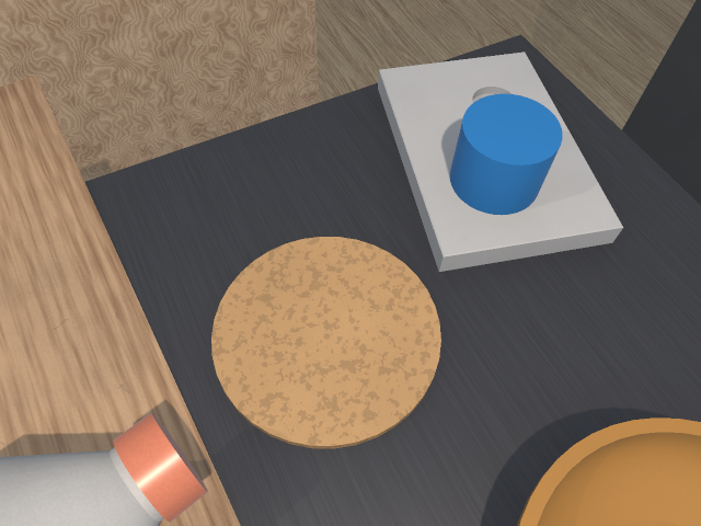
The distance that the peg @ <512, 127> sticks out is 3 centimetres.
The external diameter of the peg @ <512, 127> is 4 centimetres.
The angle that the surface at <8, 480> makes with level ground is 45 deg.
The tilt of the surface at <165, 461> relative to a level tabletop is 20 deg.
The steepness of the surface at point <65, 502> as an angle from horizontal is 35 deg.
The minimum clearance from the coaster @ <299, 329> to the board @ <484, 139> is 1 centimetre.
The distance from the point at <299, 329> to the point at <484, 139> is 11 centimetres.
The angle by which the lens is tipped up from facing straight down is 32 deg.
